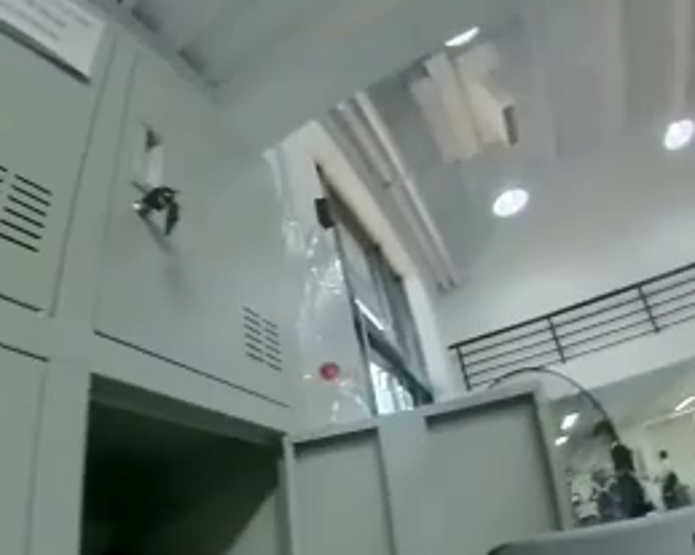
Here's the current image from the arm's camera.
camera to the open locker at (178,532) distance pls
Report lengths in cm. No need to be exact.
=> 44 cm
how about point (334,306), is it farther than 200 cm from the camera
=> no
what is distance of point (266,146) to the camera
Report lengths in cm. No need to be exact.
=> 162 cm
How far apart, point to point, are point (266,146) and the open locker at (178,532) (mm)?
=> 1466 mm
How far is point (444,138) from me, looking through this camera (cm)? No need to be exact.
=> 522 cm
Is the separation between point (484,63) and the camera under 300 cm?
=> no
